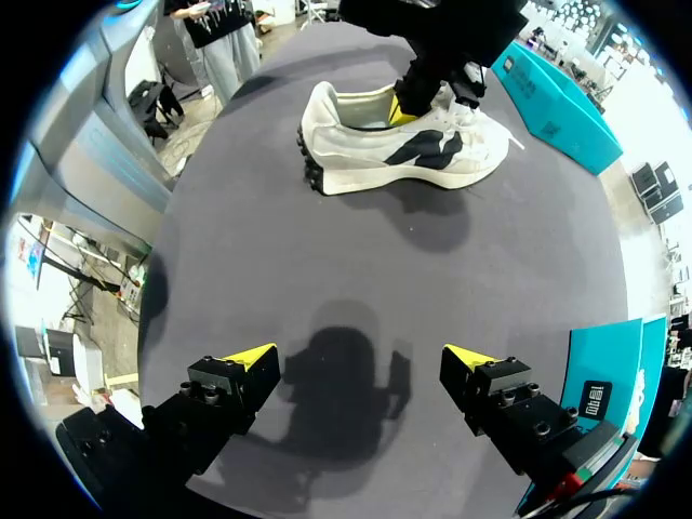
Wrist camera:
Query: How far away does the point at (428, 319) sit from the point where this was shot? Measure in inches. Just the number.
Result: 9
Query: How far away does the point at (197, 223) sit from the point where this was shot? Measure in inches. Just the number.
Result: 10
Query: How far away does the point at (229, 107) sit from the point where this was shot? Measure in inches. Just the number.
Result: 12
Query: How far away does the point at (321, 207) sit from the point where this was shot? Measure in inches. Just the number.
Result: 10
Query: How far away does the point at (234, 189) sit from the point where this was shot? Measure in inches. Just the number.
Result: 10
